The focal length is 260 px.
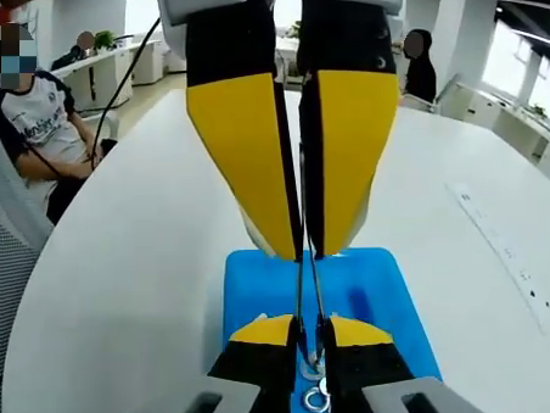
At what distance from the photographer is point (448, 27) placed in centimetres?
260.2

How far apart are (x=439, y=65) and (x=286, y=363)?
4.517 m

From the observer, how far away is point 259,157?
0.187 ft

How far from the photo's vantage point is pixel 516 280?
0.204 meters

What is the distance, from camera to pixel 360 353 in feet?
0.235

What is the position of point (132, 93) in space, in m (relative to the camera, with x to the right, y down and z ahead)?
(-2.089, -1.550, 2.992)

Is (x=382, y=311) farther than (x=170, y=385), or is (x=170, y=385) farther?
(x=382, y=311)

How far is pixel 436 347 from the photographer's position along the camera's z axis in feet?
0.529

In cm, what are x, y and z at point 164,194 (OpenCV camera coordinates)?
(-13.8, -1.4, 29.9)

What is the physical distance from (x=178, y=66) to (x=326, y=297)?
4867 millimetres

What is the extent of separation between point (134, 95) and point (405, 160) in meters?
3.834

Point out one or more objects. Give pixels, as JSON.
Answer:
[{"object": "tweezers", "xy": [319, 291]}]

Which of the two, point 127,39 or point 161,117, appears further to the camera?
point 127,39

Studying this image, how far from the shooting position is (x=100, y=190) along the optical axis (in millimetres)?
296

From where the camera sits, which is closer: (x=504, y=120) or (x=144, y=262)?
(x=144, y=262)

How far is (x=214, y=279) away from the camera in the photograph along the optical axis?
0.705ft

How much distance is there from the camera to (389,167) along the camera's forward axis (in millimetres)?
387

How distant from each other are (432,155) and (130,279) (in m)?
0.542
